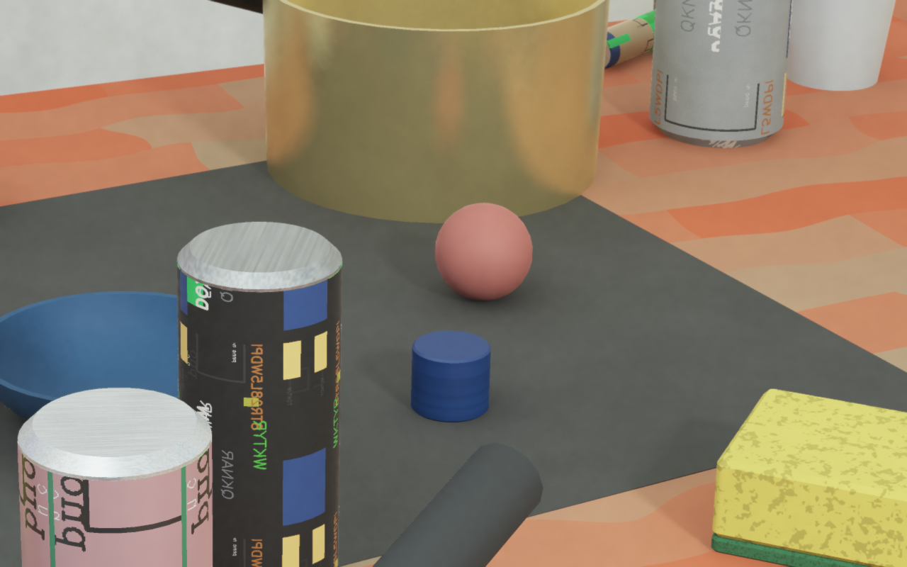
Which one is more in the foreground, the surface at (655, 244) or the cylinder at pixel (451, 376)? Format: JSON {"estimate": "cylinder at pixel (451, 376)"}
Depth reading at the ball at pixel (483, 251), in mm? Format: JSON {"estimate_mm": 1146}
What is the distance between the camera and the surface at (850, 240), in mm? Format: JSON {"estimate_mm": 1255}
How far off is the surface at (237, 474) from whoever took this picture, in mm? Format: JSON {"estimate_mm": 859}
